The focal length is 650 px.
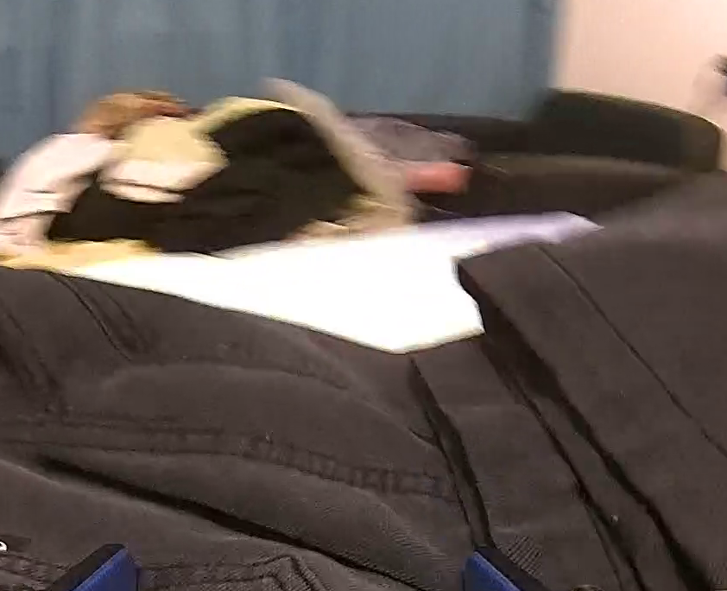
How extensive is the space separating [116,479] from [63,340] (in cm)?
5.6

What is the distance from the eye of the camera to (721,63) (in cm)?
120.3

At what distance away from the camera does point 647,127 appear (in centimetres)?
131.8

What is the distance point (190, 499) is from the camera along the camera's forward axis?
160mm

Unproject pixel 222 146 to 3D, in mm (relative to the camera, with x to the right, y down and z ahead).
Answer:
(-192, -212, 879)

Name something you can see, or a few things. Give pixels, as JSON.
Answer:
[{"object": "black sofa", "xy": [593, 144]}, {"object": "white bedsheet", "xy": [308, 282]}]

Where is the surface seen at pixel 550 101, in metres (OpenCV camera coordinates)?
(0.462, -0.487, 1.511)

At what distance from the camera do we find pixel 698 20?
1.212 metres

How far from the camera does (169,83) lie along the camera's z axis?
1189mm

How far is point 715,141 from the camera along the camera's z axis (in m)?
1.202

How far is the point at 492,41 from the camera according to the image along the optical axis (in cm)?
146.4

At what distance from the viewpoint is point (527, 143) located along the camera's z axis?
4.928 feet

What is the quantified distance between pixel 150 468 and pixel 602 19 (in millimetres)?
1577

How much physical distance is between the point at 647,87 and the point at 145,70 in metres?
1.096
